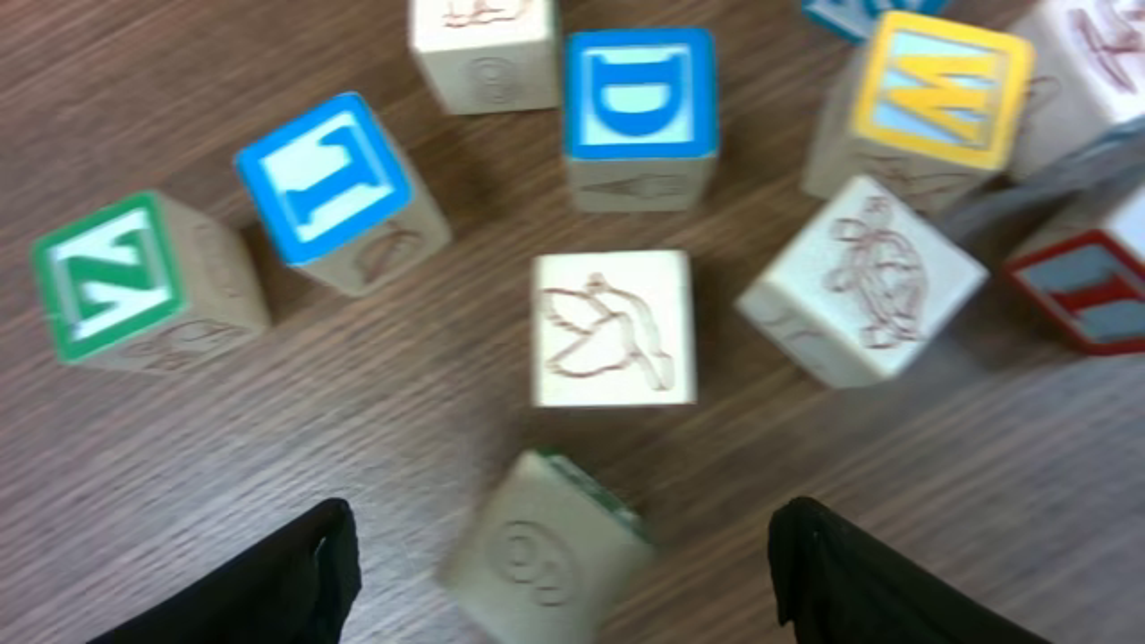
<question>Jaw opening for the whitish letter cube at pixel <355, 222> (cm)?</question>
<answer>Around 3.2cm</answer>
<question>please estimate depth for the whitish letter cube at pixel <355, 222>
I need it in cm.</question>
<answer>Around 12.0cm</answer>
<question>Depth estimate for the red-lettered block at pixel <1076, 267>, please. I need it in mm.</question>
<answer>Around 118mm</answer>
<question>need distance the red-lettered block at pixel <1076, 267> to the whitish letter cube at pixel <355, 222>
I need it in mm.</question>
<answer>Around 149mm</answer>
